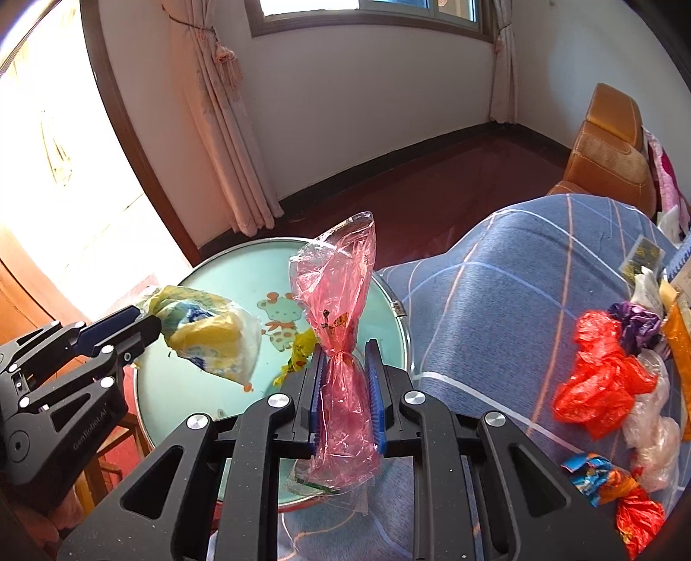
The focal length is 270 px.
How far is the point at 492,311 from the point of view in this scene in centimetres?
15.3

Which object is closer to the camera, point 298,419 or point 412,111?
point 298,419

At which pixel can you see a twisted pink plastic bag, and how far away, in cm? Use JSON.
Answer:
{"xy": [337, 276], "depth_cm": 11.7}

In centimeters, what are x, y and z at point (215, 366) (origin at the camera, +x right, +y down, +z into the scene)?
(-6.9, 4.6, 13.0)

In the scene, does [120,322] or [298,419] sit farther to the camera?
[120,322]

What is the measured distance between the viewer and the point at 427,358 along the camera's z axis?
0.502 ft

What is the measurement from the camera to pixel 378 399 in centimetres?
7.9

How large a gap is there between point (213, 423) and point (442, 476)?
0.065 metres

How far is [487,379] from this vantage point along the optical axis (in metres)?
0.127

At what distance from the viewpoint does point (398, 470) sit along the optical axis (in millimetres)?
113

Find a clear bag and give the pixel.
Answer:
[651, 431]

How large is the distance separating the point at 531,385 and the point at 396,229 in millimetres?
1071

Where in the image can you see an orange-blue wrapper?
(605,474)

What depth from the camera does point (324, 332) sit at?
0.359 feet

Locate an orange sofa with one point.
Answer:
(609,151)

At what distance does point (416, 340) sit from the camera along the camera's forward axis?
175mm

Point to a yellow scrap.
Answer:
(302, 350)

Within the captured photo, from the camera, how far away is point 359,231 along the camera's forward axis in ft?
0.406

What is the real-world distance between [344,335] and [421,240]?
1.050 meters

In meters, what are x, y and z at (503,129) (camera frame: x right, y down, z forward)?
(1.481, -1.408, 1.807)

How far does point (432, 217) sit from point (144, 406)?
1.242 metres

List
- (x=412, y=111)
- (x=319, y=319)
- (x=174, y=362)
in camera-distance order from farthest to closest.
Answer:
(x=412, y=111) > (x=174, y=362) > (x=319, y=319)

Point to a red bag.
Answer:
(600, 388)
